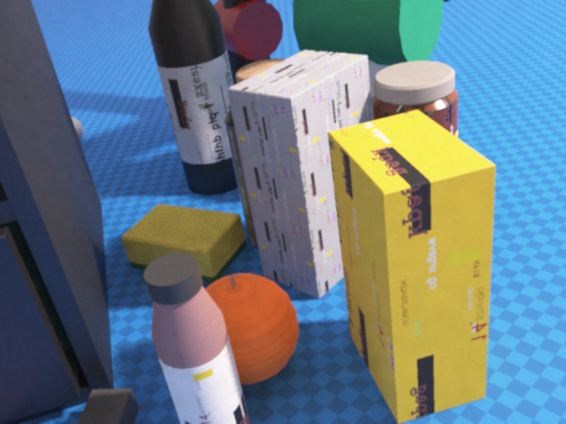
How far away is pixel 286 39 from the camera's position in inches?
46.75

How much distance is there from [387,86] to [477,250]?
178 mm

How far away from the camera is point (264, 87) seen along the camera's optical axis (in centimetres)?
42.8

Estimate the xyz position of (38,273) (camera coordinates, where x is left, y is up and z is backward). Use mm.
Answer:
(167, -42, -397)

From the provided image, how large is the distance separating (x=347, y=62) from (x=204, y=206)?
0.267 m

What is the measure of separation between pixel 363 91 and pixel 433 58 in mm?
547

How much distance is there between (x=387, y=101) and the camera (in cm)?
46.0

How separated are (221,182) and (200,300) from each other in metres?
0.351

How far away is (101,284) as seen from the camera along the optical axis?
1.689 feet

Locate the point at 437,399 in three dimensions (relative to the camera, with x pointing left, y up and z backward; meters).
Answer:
(-0.096, -0.116, -0.374)

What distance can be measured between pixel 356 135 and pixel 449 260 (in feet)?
0.295

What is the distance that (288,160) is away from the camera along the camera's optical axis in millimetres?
432

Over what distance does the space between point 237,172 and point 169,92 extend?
15.4 centimetres

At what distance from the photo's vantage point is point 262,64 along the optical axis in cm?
75.2

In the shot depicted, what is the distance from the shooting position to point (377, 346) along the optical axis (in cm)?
37.6

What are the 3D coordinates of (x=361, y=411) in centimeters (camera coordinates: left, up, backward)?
(-5.1, -13.0, -38.8)

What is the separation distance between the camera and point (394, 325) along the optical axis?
1.097 ft

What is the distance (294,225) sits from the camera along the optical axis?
1.523 feet
